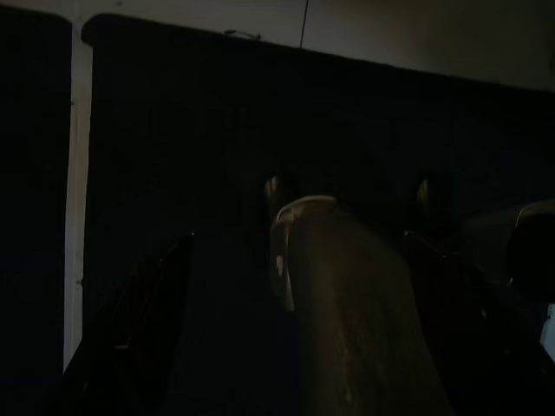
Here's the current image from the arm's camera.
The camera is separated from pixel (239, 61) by 0.562 m.
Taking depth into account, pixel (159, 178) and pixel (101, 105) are 0.144 m apart.
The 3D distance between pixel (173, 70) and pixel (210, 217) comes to 0.243 m.
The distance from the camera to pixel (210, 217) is 0.558 m.
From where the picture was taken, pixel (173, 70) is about 0.554 m away.
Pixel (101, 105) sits 0.545 m from the camera.
